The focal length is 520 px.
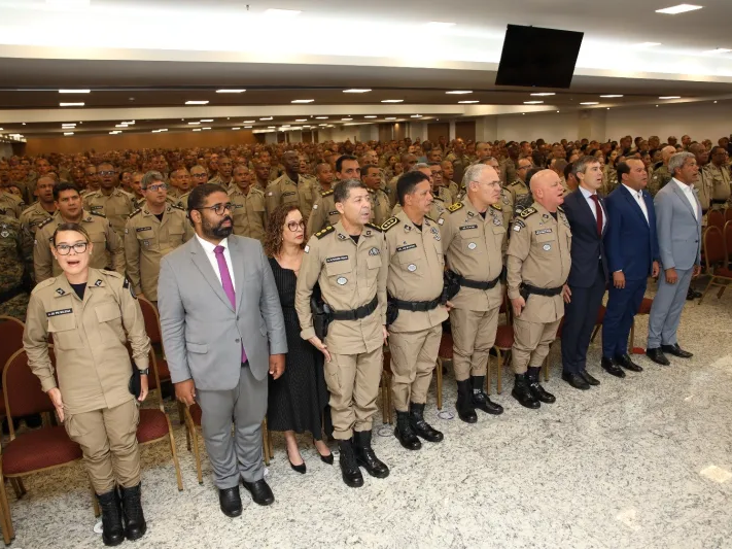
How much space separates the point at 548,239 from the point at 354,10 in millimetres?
3570

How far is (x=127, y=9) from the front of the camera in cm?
513

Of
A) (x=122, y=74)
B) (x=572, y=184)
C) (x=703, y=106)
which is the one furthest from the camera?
(x=703, y=106)

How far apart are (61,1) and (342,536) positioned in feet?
16.4

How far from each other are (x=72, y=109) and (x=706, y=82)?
1469 centimetres

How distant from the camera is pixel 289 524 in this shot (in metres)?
2.73

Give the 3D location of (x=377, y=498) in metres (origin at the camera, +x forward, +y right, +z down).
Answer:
(2.90, 0.06, 1.23)

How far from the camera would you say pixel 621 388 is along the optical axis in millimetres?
3995

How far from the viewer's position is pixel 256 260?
271 centimetres

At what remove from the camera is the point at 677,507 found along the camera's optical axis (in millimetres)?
2688

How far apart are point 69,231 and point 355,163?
11.1ft

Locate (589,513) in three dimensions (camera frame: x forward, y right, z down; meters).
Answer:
(2.68, 1.15, 1.23)

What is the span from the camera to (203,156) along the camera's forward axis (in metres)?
16.5

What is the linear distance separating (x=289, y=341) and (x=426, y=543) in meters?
1.28

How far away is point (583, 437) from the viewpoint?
3.36m

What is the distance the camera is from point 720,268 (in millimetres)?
5615

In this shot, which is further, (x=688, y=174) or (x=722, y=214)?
(x=722, y=214)

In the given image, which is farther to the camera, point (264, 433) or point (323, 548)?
point (264, 433)

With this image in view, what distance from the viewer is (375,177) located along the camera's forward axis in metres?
5.32

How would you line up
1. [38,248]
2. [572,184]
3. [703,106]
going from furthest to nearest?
[703,106] → [572,184] → [38,248]

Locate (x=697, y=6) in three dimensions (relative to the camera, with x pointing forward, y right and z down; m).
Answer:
(6.00, 3.83, -3.09)

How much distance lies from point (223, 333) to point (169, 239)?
221cm

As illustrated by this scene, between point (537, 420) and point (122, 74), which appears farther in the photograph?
point (122, 74)
